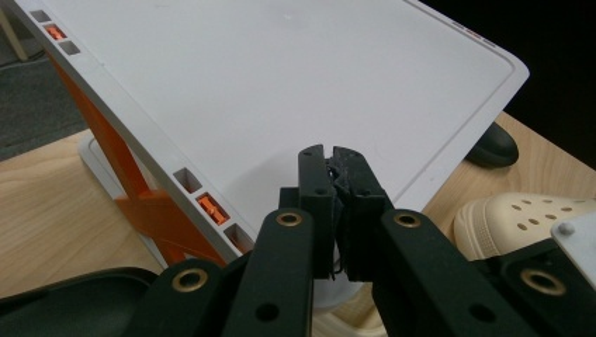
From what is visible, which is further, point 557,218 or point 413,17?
point 557,218

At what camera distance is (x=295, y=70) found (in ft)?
0.51

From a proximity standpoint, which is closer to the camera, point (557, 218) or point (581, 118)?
point (557, 218)

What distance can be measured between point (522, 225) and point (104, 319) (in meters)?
0.33

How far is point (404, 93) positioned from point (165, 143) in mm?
123

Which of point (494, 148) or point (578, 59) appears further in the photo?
point (578, 59)

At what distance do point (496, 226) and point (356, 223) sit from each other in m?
0.26

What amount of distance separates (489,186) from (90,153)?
1.474 feet

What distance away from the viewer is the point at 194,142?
0.378 ft

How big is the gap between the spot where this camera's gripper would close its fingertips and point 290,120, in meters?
0.04

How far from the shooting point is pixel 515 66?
209 mm

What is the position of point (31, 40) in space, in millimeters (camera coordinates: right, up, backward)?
(-1108, 536, -1260)

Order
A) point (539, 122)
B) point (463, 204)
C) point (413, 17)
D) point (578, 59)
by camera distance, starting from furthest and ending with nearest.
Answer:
point (539, 122), point (578, 59), point (463, 204), point (413, 17)

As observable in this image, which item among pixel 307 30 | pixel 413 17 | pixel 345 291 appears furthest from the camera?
pixel 413 17

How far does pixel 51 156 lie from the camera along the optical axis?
0.28 metres

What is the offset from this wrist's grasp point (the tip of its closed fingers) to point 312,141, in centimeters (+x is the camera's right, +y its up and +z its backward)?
(-0.4, 1.3, -1.1)

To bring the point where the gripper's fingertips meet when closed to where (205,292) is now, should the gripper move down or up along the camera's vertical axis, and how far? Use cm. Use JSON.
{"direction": "down", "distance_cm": 2.0}

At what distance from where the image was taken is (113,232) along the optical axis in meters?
0.25

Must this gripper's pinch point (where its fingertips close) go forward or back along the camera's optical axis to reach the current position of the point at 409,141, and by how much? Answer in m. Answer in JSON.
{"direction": "forward", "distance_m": 0.030}

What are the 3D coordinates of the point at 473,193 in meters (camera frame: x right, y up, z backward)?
(0.214, -0.030, -0.372)

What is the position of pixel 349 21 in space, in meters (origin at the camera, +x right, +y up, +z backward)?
(0.034, 0.097, -0.201)

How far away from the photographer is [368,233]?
0.253 ft

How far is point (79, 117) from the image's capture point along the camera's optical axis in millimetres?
1084

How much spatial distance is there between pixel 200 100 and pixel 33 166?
242 millimetres

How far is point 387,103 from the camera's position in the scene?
0.512ft

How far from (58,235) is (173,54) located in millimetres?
196

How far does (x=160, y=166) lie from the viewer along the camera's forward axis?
0.10m
